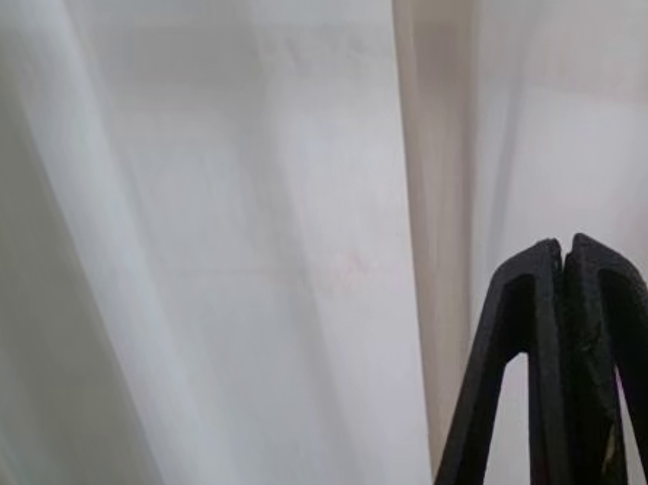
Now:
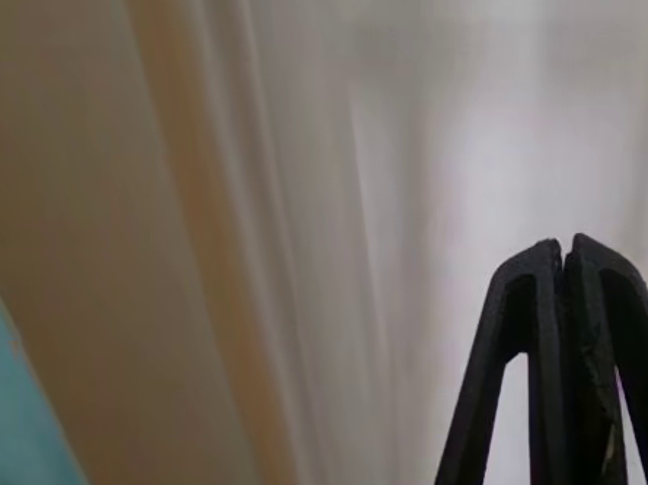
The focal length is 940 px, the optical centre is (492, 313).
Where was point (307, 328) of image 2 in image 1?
out of view
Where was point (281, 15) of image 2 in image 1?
out of view
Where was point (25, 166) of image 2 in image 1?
out of view
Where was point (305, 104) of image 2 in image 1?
out of view
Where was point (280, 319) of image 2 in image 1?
out of view
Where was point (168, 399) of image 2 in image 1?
out of view
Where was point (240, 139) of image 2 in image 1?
out of view
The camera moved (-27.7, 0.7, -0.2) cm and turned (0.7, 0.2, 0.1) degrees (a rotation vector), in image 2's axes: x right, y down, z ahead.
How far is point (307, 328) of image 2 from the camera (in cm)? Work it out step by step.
Match in image 1: out of view, so can't triangulate
Depth ≈ 62.9 cm
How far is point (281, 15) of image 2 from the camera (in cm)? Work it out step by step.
Match in image 1: out of view, so can't triangulate
Depth ≈ 51.5 cm
